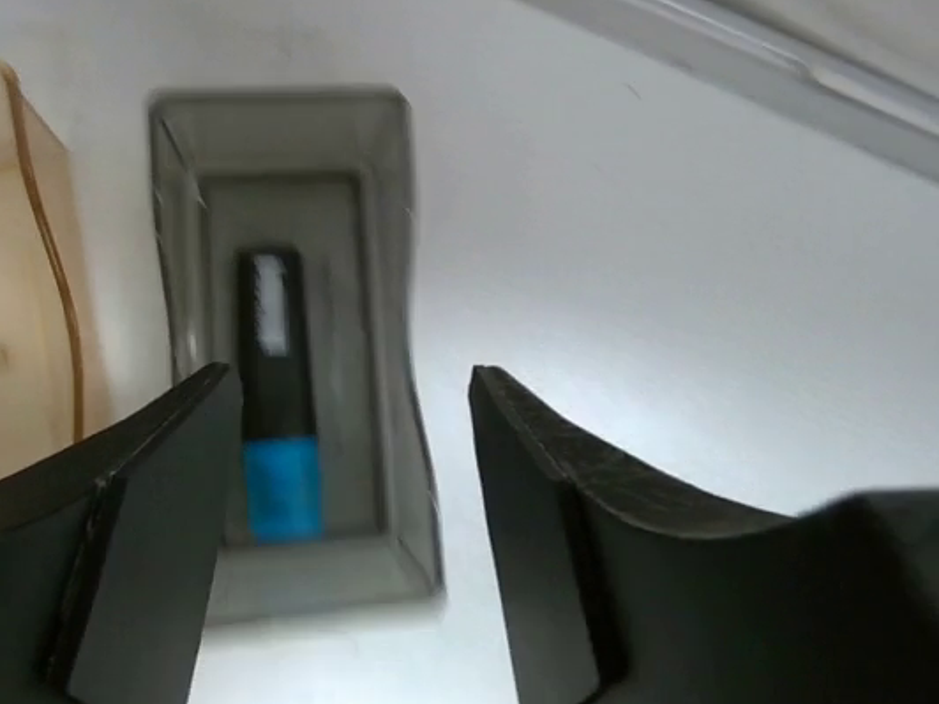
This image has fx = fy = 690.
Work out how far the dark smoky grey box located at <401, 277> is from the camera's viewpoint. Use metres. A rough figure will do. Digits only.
0.28
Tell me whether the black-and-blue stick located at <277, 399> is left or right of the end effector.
left
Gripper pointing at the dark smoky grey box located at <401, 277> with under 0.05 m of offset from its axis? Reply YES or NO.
NO.
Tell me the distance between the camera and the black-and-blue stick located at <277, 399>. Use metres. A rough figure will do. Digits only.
0.25
